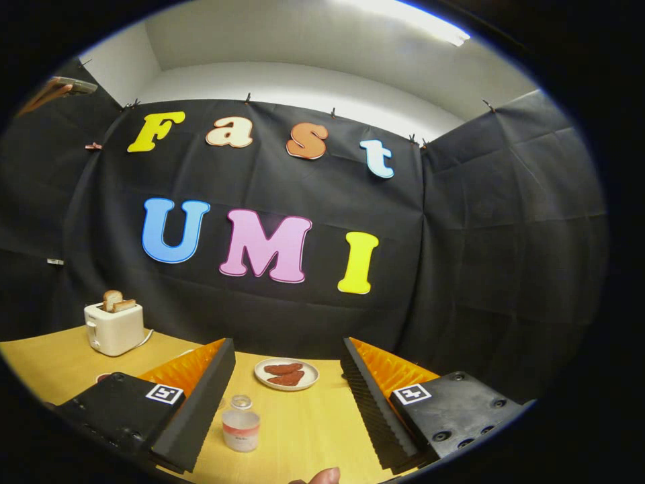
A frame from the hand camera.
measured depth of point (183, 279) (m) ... 0.758
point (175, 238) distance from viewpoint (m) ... 0.774
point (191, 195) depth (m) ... 0.815
